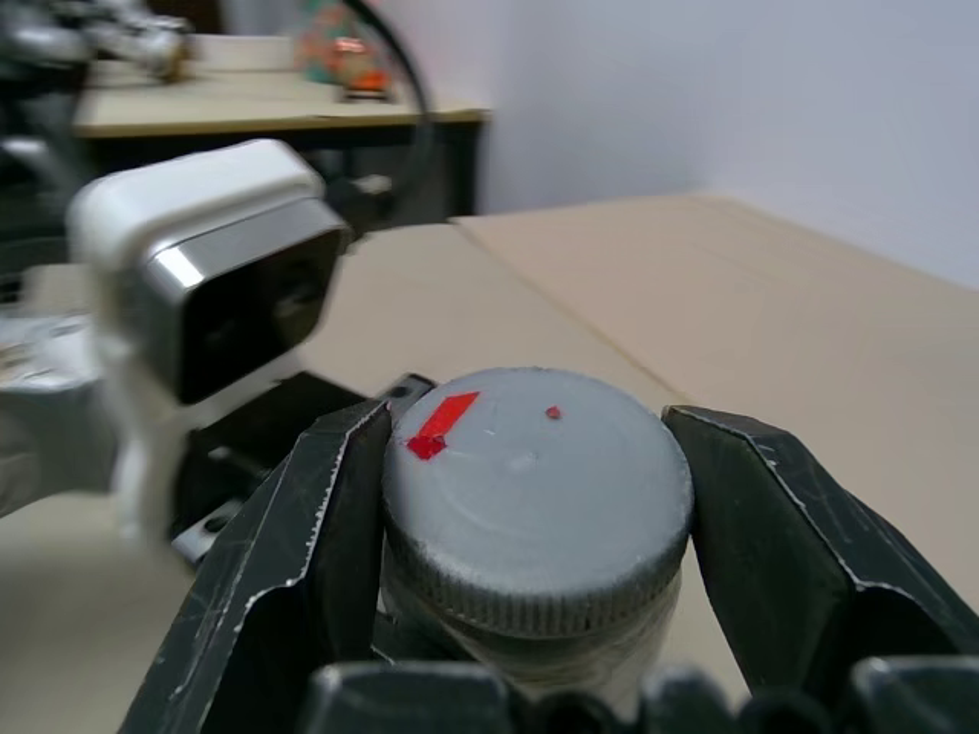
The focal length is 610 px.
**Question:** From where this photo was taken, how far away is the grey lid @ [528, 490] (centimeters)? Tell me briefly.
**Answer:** The grey lid @ [528, 490] lies at roughly 8.8 centimeters from the camera.

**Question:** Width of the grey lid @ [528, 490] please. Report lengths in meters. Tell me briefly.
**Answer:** To fit around the grey lid @ [528, 490], the fingers should spread 0.044 meters.

